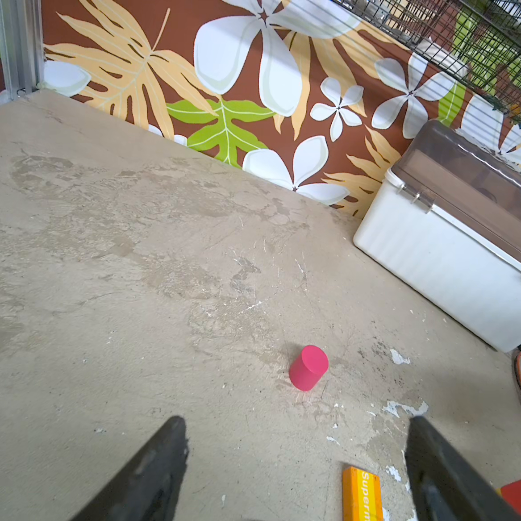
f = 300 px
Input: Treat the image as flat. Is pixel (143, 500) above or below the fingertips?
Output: below
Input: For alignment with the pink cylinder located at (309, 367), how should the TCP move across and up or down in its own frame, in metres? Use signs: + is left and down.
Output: [-0.014, 0.119]
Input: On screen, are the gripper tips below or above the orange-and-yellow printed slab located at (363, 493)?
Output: above
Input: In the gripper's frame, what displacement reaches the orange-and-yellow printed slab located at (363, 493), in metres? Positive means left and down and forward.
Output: [-0.055, 0.173, 0.076]
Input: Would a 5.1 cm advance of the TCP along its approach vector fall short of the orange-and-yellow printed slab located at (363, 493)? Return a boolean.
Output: true
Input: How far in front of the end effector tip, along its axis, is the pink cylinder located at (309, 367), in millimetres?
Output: 149
